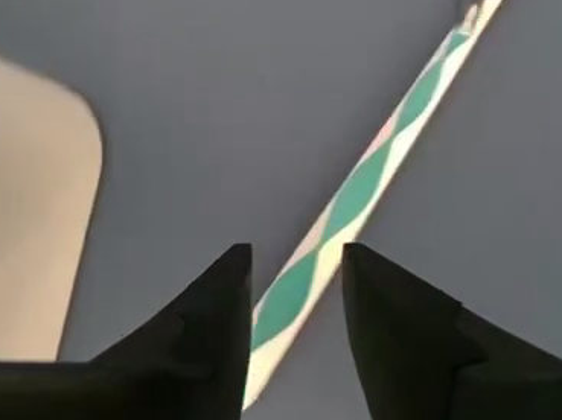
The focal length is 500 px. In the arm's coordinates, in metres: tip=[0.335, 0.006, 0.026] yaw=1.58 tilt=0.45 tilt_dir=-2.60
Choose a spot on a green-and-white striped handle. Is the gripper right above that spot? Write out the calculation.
Green-and-white striped handle: at (367, 180)
Where the gripper would land: (311, 248)
Gap right in the image ≈ 0.016 m
Gap up in the image ≈ 0.019 m
Image right, in the arm's axes = (cos(yaw), sin(yaw)) = (cos(1.58), sin(1.58)) = (-0.009, 1.000)
Image up, in the arm's axes = (-sin(yaw), cos(yaw)) = (-1.000, -0.009)
Move = gap right * image right + gap up * image up = 0.016 * (-0.009, 1.000) + 0.019 * (-1.000, -0.009) = (-0.019, 0.016) m
Target = tip + move = (0.335, 0.006) + (-0.019, 0.016) = (0.316, 0.022) m
Length of the move = sqrt((-0.019)^2 + 0.016^2) = 0.025 m
Lined up (within 0.02 m)? 0.025 >= 0.02, so no
